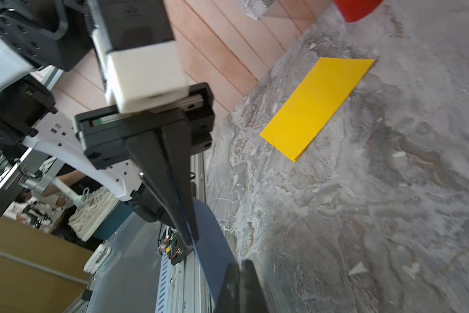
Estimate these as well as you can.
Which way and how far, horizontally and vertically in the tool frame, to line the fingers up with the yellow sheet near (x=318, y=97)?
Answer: right 14.1cm; down 5.0cm
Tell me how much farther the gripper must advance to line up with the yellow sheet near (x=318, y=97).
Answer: about 37.7cm
